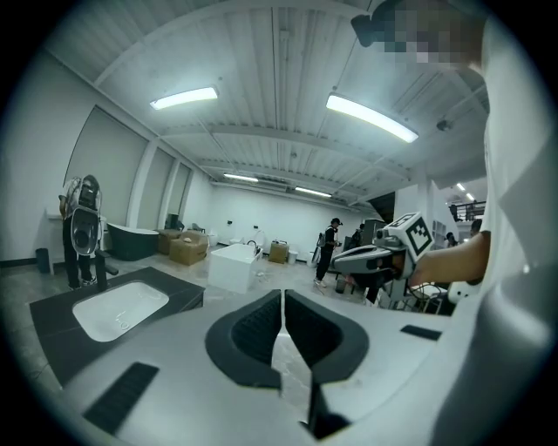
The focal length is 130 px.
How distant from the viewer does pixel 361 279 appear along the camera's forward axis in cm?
22.4

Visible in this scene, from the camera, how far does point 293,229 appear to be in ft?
16.182

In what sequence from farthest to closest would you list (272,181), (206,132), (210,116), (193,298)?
(272,181) → (206,132) → (210,116) → (193,298)

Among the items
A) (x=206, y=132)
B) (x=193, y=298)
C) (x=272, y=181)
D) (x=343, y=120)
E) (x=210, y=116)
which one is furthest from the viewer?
(x=272, y=181)

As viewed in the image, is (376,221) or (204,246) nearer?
(204,246)

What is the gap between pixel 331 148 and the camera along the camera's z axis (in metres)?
2.034

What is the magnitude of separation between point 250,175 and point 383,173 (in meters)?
3.916

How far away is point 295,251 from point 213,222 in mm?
3408

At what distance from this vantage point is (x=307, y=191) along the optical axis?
4.066m

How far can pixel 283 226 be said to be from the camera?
4.919m

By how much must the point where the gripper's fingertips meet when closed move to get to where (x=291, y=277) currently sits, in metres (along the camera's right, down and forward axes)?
(0.224, 1.344, 3.190)

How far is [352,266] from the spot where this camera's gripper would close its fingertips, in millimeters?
147

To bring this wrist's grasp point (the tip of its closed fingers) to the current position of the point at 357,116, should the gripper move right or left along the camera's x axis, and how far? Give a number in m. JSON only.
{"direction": "right", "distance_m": 0.827}

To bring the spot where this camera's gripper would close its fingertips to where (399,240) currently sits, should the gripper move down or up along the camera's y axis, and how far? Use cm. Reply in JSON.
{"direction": "up", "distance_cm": 2.5}

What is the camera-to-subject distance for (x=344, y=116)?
146.1cm

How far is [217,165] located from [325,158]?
10.475 ft

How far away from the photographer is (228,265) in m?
2.011

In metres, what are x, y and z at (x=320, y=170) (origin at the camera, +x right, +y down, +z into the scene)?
(1.004, -1.450, 3.294)

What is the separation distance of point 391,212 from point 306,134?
11.804ft

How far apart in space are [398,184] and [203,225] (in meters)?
6.471

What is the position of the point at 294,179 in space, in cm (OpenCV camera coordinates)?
(33.6, -131.0, 373.1)

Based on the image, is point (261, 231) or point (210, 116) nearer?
point (210, 116)

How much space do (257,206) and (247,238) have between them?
1262mm

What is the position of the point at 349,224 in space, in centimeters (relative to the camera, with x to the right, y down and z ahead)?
(270.7, -0.2, 502.9)

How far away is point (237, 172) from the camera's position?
4087 mm

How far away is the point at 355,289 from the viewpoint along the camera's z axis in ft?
9.561

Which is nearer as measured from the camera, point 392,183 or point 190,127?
point 190,127
